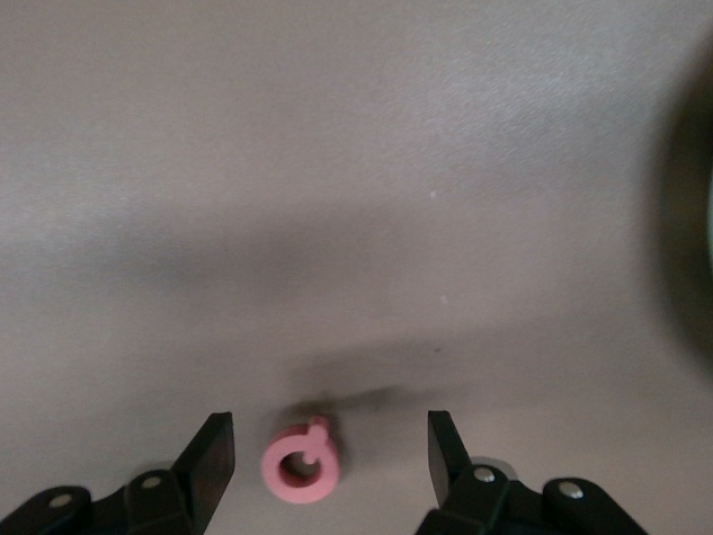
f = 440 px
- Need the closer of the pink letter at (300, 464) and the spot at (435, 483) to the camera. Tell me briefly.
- The spot at (435, 483) is closer to the camera.
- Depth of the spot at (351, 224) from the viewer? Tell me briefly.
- That's 0.169 m.
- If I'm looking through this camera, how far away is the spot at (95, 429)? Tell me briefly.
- 0.187 m, roughly.
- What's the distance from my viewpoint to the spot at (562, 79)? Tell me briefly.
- Depth: 0.157 m.
